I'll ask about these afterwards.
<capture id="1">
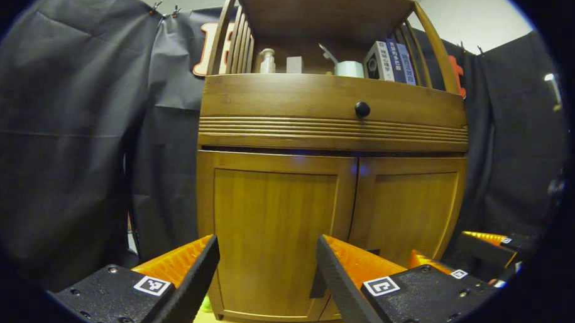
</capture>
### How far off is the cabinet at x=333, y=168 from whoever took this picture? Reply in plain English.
30.8cm, roughly.

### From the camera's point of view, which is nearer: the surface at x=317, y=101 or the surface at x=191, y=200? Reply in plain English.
The closer one is the surface at x=317, y=101.

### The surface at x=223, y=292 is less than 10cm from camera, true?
no

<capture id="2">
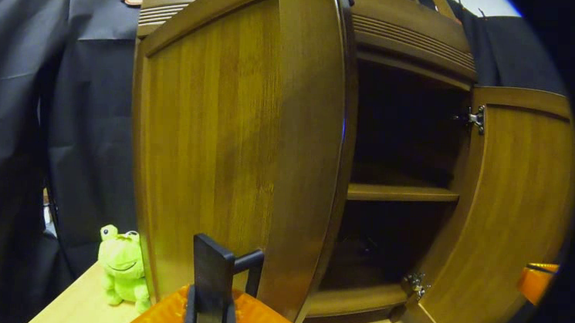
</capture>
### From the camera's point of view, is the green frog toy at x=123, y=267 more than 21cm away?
yes

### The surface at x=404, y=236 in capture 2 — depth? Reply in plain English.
That's 54.6cm.

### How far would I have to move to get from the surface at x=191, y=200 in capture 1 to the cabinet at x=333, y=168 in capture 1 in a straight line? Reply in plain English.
About 55.3cm, straight-line.

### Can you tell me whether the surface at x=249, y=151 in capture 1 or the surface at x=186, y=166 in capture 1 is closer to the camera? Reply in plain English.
The surface at x=249, y=151 in capture 1 is nearer.

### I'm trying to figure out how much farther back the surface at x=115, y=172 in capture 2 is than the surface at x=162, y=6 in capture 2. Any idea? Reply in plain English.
It's 32.5cm farther away.

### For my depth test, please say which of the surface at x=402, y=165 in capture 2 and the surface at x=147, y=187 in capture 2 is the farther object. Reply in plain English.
It's the surface at x=402, y=165 in capture 2.

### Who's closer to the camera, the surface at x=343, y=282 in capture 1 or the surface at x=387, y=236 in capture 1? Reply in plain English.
Going with the surface at x=343, y=282 in capture 1.

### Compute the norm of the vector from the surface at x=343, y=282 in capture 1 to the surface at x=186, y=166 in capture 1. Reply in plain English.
approx 67.5cm

